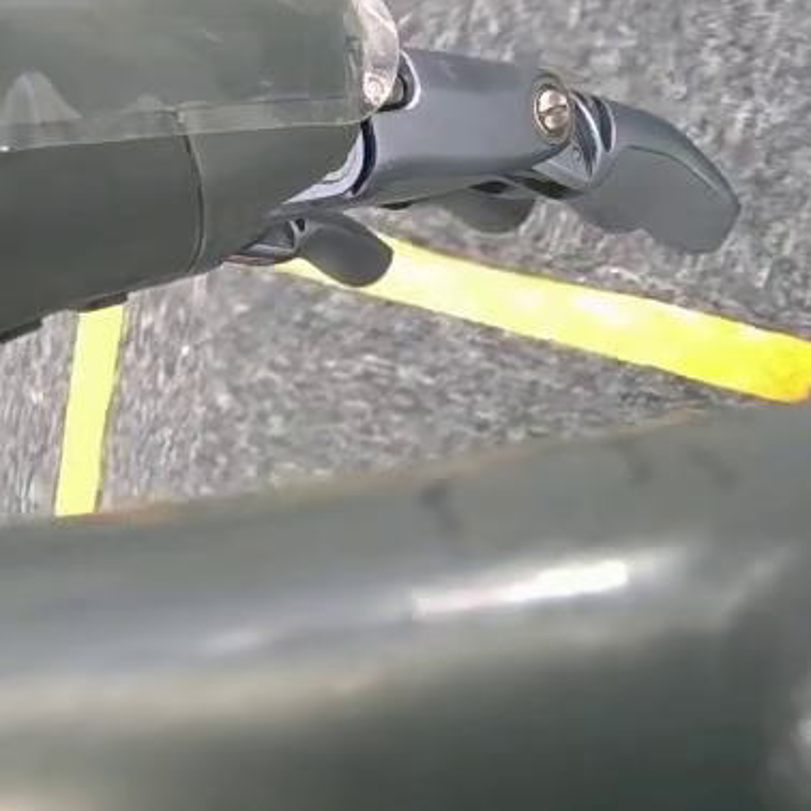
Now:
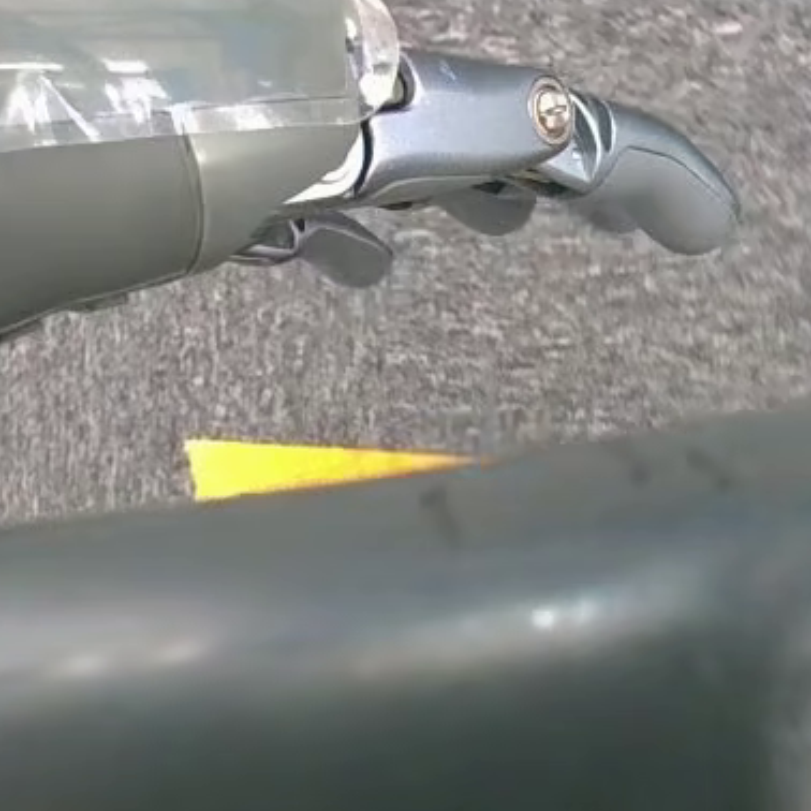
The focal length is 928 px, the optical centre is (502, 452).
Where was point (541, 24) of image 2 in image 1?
out of view
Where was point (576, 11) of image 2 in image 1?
out of view
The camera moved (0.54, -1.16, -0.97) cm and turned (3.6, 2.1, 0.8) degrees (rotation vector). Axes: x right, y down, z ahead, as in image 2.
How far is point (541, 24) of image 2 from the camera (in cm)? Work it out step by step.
In image 1: out of view, so can't triangulate
Depth by eye: about 31.6 cm
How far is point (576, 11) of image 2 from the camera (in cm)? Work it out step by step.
In image 1: out of view, so can't triangulate
Depth by eye: about 31.2 cm
